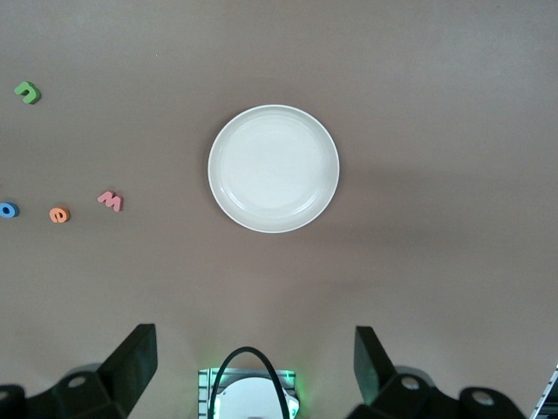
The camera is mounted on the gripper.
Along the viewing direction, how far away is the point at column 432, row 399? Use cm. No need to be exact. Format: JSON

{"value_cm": 10}

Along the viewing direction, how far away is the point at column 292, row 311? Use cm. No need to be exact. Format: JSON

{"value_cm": 63}

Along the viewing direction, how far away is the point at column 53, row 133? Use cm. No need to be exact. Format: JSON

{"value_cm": 49}

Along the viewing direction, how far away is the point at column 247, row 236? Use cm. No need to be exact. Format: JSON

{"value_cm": 57}

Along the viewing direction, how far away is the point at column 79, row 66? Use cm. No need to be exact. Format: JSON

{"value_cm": 46}

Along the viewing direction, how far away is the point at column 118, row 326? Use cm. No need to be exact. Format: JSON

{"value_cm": 63}

